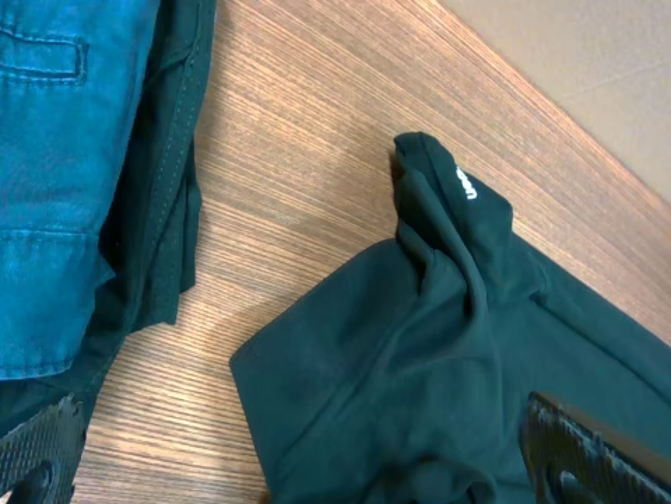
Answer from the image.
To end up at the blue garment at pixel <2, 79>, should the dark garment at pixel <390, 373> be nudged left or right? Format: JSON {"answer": "left"}
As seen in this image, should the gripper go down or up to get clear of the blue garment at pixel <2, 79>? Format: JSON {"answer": "down"}
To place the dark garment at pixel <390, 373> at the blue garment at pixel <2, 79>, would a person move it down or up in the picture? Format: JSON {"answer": "up"}
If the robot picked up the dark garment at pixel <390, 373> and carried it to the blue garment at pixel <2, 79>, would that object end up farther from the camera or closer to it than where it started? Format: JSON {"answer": "closer"}
